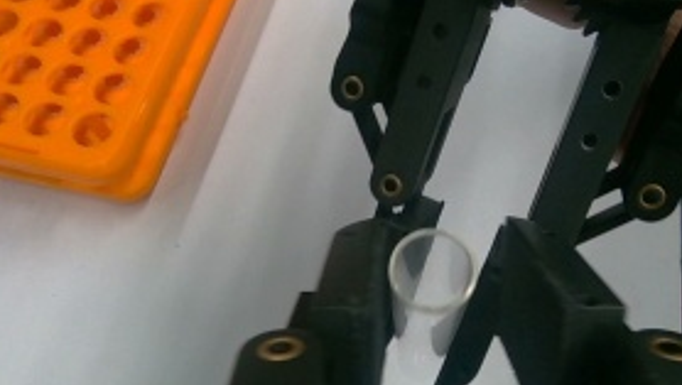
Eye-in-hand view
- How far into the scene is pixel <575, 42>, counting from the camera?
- Depth: 32.2 centimetres.
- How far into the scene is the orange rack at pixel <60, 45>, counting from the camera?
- Depth: 26.9 centimetres.
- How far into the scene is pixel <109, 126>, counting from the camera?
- Depth: 25.5 centimetres.
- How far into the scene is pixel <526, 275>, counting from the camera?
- Depth: 8.7 centimetres.
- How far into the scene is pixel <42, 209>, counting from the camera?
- Depth: 28.5 centimetres.
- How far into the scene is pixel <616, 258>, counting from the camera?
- Depth: 26.2 centimetres.
